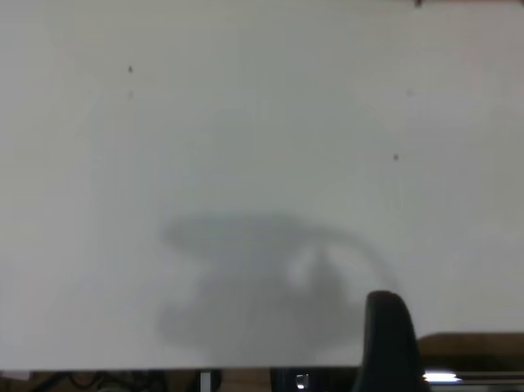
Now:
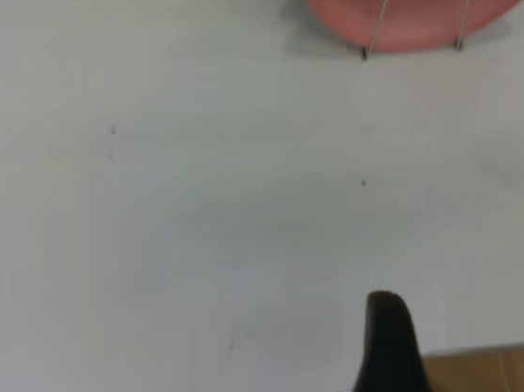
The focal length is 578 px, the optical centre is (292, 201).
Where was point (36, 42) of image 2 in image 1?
out of view
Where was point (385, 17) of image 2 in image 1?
out of view
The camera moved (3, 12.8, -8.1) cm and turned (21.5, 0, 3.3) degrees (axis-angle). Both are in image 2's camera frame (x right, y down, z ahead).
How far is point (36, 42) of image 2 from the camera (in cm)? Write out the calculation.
In image 1: out of view, so can't triangulate
Estimated depth ≈ 45.6 cm
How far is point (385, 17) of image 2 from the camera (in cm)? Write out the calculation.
In image 1: out of view, so can't triangulate
Estimated depth ≈ 44.0 cm
